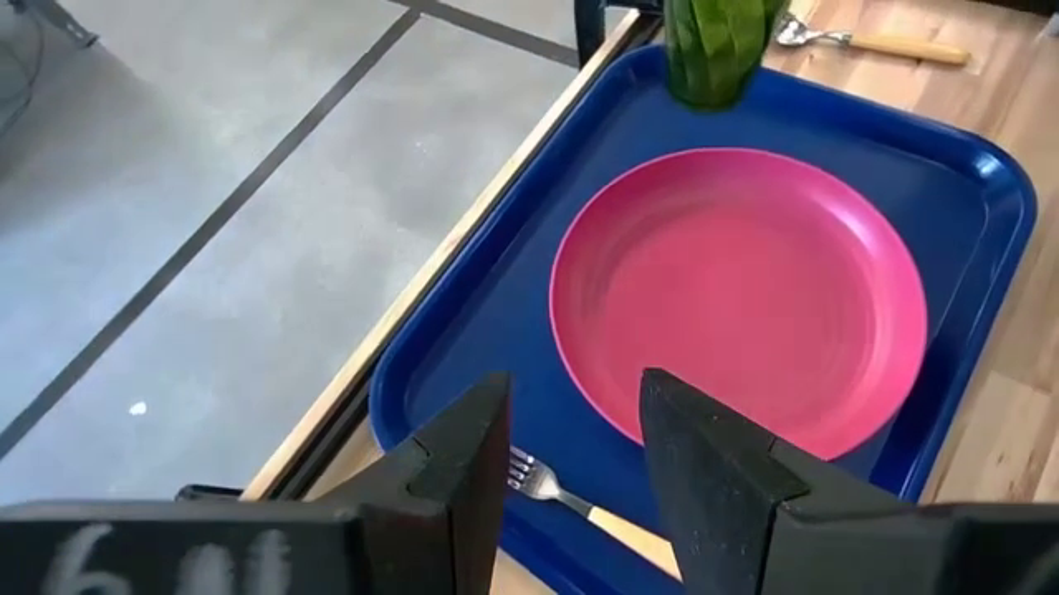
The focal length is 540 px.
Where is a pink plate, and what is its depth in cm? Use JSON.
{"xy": [737, 278], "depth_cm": 41.2}
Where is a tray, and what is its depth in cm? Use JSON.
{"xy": [943, 182], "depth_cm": 42.7}
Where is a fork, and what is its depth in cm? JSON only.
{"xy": [531, 476], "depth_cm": 37.8}
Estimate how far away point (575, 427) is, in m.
0.393
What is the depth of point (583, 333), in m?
0.402
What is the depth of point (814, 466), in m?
0.066
